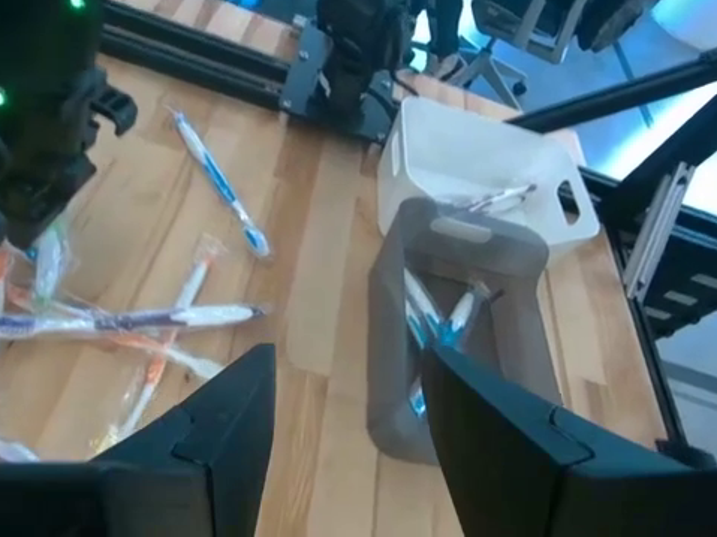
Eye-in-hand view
the toothbrush near <255, 237> L/R of the jaws = left
approach-axis distance from fingertips to the toothbrush near <255, 237> (m) = 0.311
